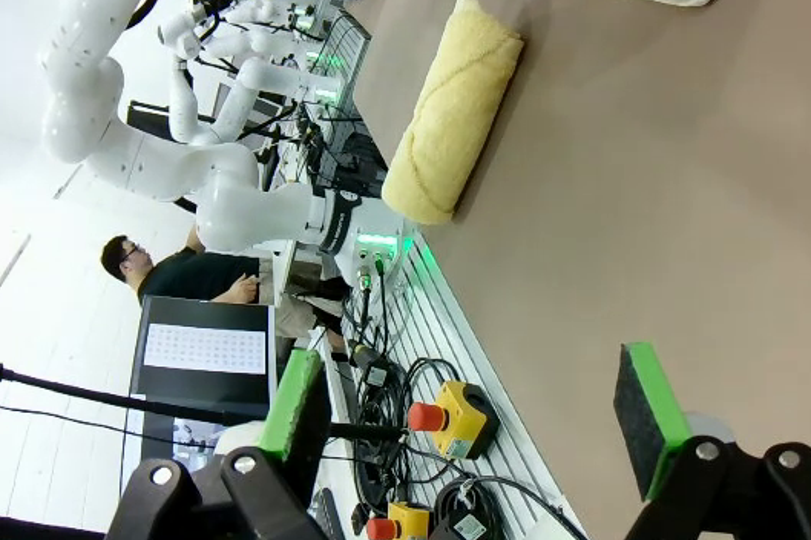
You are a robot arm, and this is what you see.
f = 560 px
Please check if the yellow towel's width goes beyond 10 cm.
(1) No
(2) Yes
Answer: 1
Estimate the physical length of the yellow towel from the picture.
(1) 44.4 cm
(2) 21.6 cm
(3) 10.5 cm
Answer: 2
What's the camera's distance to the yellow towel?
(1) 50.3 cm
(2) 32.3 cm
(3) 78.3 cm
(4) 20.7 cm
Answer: 1
